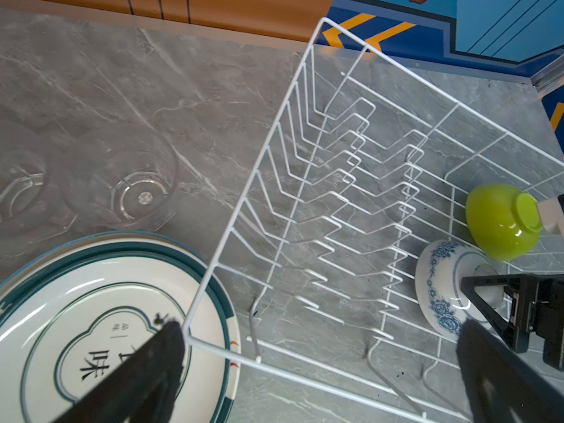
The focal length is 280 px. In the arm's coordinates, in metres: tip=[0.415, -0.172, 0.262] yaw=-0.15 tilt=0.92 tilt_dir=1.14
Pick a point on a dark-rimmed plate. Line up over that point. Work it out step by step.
Dark-rimmed plate: pixel (60, 322)
Spot straight below the gripper: (241, 316)
Offset right in the picture ≈ -0.147 m
Offset up in the picture ≈ -0.001 m
Picture right, in the arm's axes = (cos(yaw), sin(yaw)) = (cos(-0.15), sin(-0.15)) = (0.989, -0.149)
Picture up, in the arm's axes = (-sin(yaw), cos(yaw)) = (0.149, 0.989)
Move = offset right · picture right + offset up · picture up = -0.147 · (0.989, -0.149) + (-0.001) · (0.149, 0.989) = (-0.146, 0.021) m
Target = tip + move = (0.415, -0.172) + (-0.146, 0.021) = (0.269, -0.151) m
Distance to move = √((-0.146)² + 0.021²) = 0.148 m
Lined up before the move (within 0.02 m)? 0.148 ≥ 0.02, so no
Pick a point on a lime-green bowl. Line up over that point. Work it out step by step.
Lime-green bowl: pixel (498, 221)
Spot straight below the gripper: (241, 316)
Offset right in the picture ≈ 0.327 m
Offset up in the picture ≈ 0.107 m
Picture right, in the arm's axes = (cos(yaw), sin(yaw)) = (cos(-0.15), sin(-0.15)) = (0.989, -0.149)
Picture up, in the arm's axes = (-sin(yaw), cos(yaw)) = (0.149, 0.989)
Move = offset right · picture right + offset up · picture up = 0.327 · (0.989, -0.149) + 0.107 · (0.149, 0.989) = (0.339, 0.057) m
Target = tip + move = (0.415, -0.172) + (0.339, 0.057) = (0.754, -0.115) m
Distance to move = √(0.339² + 0.057²) = 0.344 m
Lined up before the move (within 0.02 m)? 0.344 ≥ 0.02, so no
